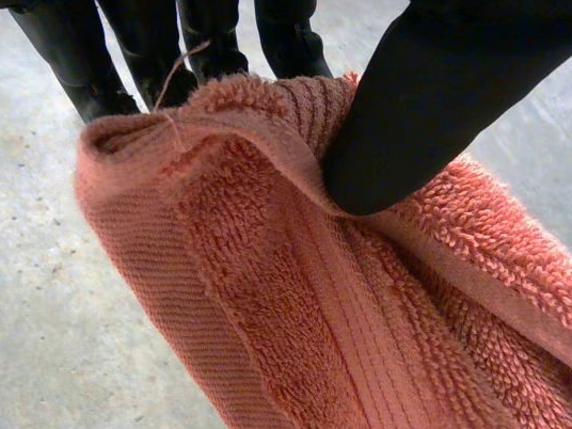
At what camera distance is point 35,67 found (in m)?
0.821

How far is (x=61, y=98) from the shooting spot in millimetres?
812

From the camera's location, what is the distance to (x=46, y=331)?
0.652 meters

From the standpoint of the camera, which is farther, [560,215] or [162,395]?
[560,215]

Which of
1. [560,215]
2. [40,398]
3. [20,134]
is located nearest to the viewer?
[40,398]

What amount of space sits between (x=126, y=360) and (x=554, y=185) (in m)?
0.973

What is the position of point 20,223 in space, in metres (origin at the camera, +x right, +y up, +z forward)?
(-0.459, -0.016, 0.702)

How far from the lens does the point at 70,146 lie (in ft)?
2.561

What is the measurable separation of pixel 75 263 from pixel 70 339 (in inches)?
5.03

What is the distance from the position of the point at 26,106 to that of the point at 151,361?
0.542m

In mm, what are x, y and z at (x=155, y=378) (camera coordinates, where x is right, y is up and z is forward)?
(-214, -268, 674)

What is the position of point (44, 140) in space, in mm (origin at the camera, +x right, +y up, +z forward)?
(-458, 141, 772)

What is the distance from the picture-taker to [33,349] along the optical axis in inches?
25.12

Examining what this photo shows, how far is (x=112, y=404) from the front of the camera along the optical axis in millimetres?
643

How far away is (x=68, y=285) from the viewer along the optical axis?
27.03 inches

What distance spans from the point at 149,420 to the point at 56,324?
21.6 cm

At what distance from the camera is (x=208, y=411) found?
0.676 m

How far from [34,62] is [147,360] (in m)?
0.634

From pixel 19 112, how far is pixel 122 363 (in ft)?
1.684

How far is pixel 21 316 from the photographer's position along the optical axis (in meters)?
0.650

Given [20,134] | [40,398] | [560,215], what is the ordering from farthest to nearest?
[560,215] → [20,134] → [40,398]

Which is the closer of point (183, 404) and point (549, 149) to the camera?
point (183, 404)

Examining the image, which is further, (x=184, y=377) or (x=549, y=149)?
(x=549, y=149)
